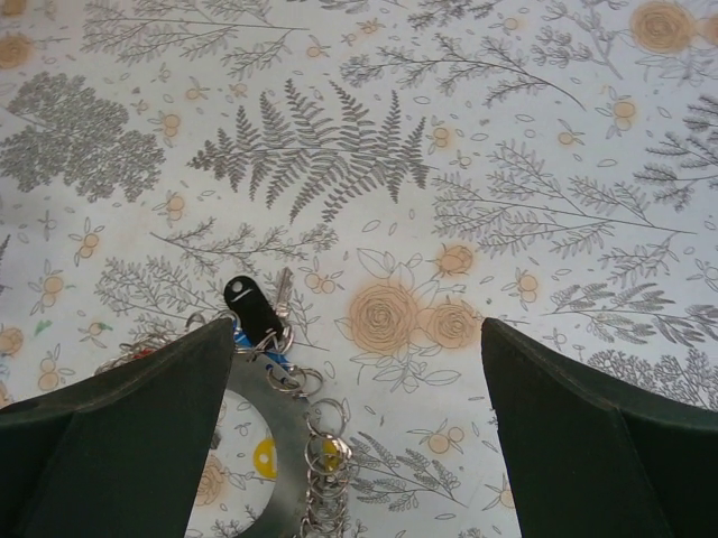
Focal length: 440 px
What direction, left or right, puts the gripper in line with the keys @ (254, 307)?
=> left
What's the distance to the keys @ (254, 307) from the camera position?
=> 264 mm
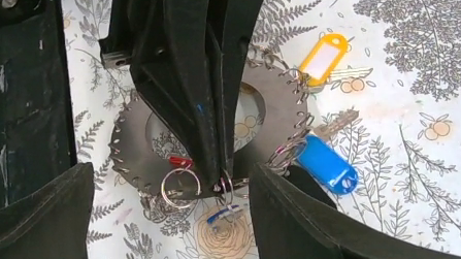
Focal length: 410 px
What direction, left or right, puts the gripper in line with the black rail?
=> left
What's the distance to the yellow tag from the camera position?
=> 311 mm
